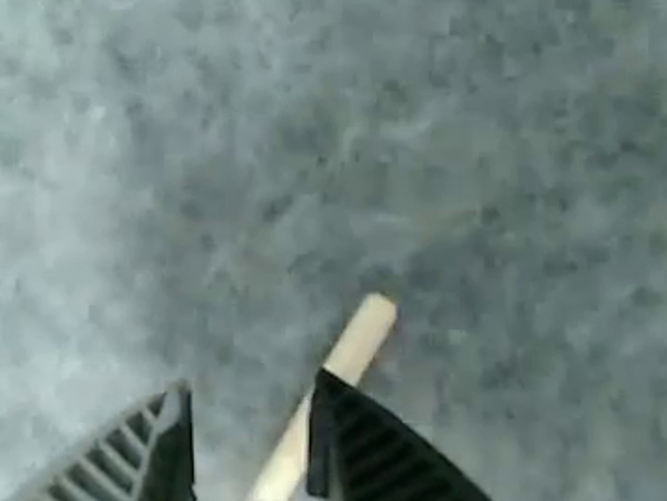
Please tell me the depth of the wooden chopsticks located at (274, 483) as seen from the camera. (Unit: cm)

13.1

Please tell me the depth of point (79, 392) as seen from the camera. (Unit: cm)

13.0

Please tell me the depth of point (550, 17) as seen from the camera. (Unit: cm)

12.1

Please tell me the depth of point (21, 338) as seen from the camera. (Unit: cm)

12.9

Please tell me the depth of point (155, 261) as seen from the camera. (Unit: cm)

12.7

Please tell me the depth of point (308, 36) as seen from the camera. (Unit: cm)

12.2

